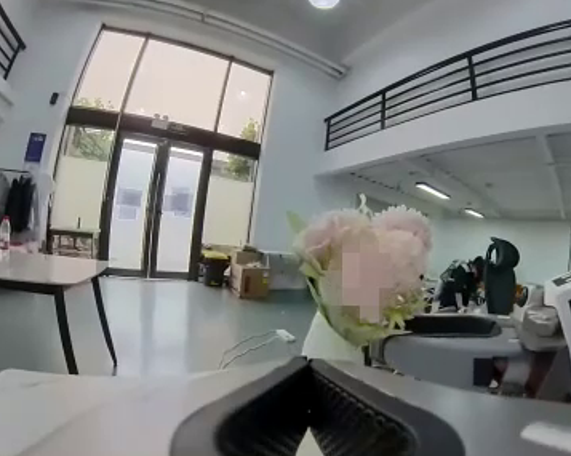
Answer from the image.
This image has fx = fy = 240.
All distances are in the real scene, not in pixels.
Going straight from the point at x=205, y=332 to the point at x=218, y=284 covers 1.96 meters.
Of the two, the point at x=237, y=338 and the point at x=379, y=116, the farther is the point at x=379, y=116.
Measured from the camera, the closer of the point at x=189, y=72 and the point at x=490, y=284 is the point at x=490, y=284.
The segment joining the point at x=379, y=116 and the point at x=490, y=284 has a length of 3.69 meters.
